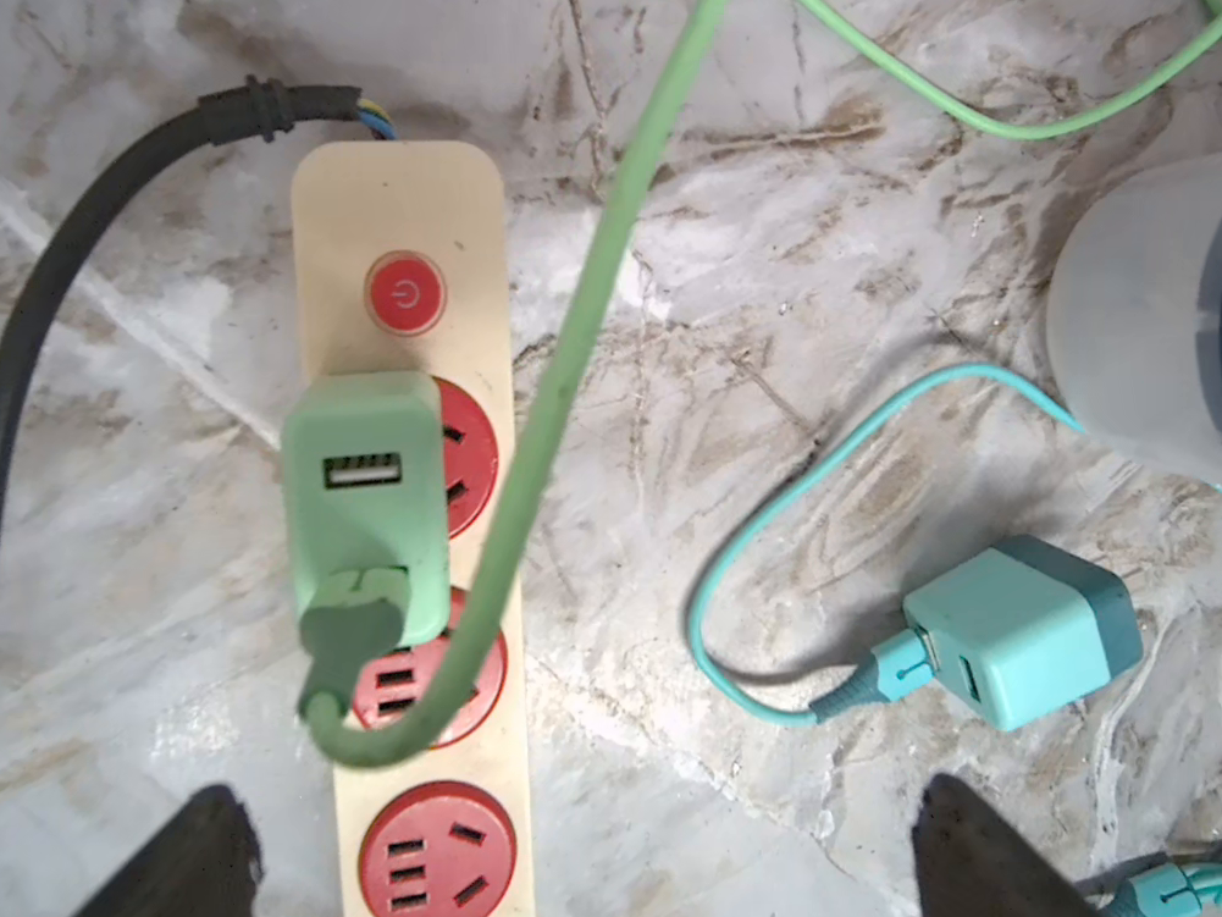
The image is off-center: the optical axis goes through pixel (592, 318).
Query: With axes x right, y down, z forward, give the vector in cm that goes from the camera to the power strip.
Result: (-4.0, -3.0, 17.9)
Query: so where's the teal adapter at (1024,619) relative to the camera? x, y, z please, in cm, axes x right, y down, z forward.
Result: (11.8, 6.6, 21.9)
